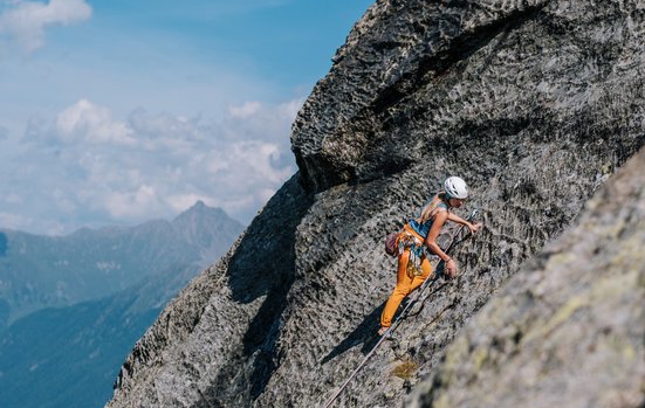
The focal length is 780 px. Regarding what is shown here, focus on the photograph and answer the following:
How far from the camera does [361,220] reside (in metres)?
21.0

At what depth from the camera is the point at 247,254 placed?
88.1ft

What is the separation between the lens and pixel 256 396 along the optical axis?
2057 cm

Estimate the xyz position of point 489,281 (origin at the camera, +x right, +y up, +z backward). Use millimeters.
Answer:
(3187, -1470, -14861)

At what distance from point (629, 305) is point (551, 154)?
34.6ft

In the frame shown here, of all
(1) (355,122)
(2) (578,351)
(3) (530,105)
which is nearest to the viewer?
(2) (578,351)

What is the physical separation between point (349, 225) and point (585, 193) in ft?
23.5

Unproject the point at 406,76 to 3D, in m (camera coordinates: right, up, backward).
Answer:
(2.27, 3.43, -20.95)

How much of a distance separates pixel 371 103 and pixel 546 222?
760cm

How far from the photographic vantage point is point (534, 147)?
17.6 m

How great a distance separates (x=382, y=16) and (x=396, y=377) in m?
11.9

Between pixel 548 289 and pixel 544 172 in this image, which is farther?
pixel 544 172

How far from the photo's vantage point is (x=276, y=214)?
27363mm

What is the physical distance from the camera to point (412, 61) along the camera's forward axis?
20.8 m

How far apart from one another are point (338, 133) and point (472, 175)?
446 cm

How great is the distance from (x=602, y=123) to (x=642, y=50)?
2.04 metres

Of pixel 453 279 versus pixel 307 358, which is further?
pixel 307 358

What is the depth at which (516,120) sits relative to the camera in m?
18.6

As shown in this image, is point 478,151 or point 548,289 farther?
point 478,151

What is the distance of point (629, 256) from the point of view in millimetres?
7198

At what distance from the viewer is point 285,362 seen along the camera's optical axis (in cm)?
1940

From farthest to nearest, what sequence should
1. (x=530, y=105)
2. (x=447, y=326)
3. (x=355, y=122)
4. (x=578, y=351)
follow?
(x=355, y=122), (x=530, y=105), (x=447, y=326), (x=578, y=351)

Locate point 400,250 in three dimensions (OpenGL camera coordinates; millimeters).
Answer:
(1618, -965, -16089)
